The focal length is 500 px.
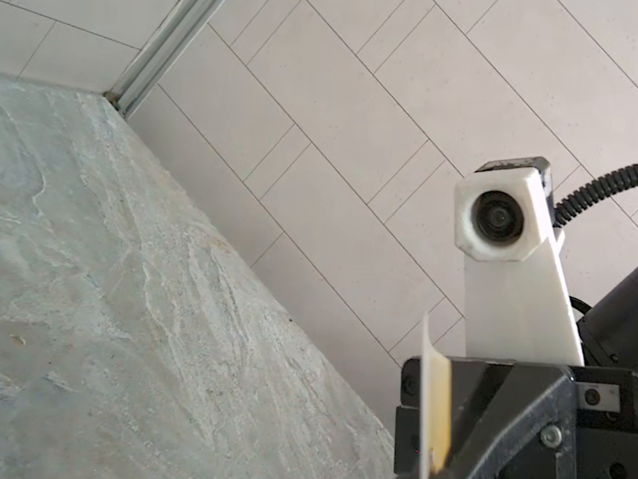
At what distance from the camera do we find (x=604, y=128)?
62.2cm

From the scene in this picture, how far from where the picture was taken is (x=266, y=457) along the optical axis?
20.66 inches

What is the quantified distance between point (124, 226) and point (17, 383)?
238 mm

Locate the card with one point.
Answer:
(437, 395)

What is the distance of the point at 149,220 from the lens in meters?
0.66

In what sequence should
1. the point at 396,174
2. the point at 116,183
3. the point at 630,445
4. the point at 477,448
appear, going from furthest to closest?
the point at 396,174 > the point at 116,183 > the point at 630,445 > the point at 477,448

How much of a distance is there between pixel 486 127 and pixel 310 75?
0.904 ft

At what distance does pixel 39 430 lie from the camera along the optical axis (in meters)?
0.40

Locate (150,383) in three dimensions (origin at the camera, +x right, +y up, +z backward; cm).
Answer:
(-14.3, -11.8, -49.4)

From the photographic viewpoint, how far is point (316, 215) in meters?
0.78

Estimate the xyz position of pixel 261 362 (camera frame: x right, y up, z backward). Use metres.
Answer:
(-0.059, -0.134, -0.622)

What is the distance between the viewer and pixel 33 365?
1.422 ft

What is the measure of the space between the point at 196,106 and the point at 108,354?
450 mm

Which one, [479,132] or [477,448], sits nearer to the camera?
[477,448]

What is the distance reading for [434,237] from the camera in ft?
2.38

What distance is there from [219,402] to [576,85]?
57.7 centimetres

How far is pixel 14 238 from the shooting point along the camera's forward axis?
50.7 cm

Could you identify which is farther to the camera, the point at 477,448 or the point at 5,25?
the point at 5,25
